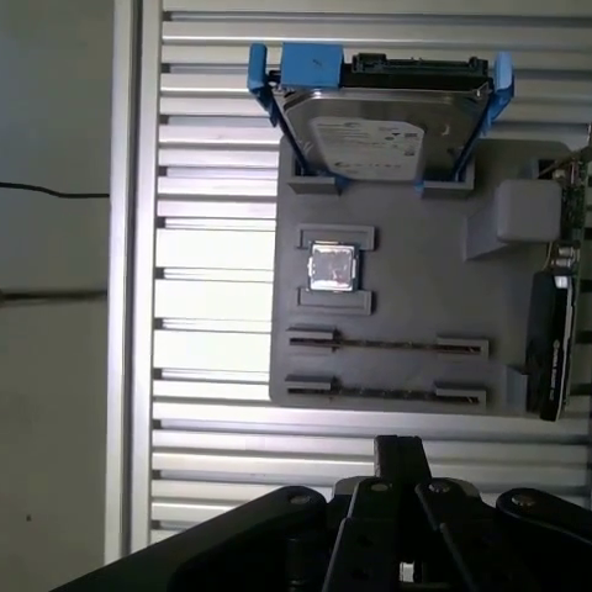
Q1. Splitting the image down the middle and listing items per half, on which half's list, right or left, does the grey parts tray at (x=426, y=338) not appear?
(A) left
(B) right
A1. A

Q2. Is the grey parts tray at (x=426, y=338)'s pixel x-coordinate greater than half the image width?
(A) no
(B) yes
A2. B

